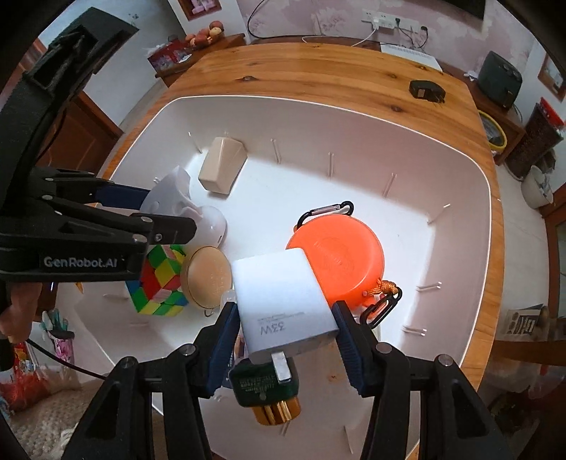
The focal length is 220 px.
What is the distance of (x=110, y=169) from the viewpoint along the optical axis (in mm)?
298

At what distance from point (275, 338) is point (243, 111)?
0.18 m

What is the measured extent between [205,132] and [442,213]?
25.9 centimetres

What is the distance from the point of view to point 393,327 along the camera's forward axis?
0.522ft

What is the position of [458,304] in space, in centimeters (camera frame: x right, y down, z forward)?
(10.6, 3.3, 10.0)

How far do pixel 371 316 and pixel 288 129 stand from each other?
16.2 centimetres

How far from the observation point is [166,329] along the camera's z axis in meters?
0.19

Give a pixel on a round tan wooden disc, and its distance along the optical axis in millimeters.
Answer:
(207, 276), 161 millimeters

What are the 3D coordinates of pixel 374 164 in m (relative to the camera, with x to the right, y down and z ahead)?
(0.071, -0.069, 0.156)

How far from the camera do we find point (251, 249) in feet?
0.66

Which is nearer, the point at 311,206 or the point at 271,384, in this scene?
the point at 271,384

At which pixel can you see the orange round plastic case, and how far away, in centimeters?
(339, 255), 14.2 centimeters

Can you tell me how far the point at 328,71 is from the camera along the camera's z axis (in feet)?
0.88

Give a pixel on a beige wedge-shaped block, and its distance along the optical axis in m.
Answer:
(222, 164), 0.196 m

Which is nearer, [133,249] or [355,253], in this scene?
[133,249]

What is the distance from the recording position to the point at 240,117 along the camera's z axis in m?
0.18

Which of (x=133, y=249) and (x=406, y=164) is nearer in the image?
(x=133, y=249)

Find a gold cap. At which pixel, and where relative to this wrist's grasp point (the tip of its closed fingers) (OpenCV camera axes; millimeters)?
(270, 413), offset (-10, 54, -33)

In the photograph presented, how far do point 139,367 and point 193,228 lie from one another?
0.10m

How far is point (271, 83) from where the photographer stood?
276 mm

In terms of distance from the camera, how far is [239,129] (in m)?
0.19
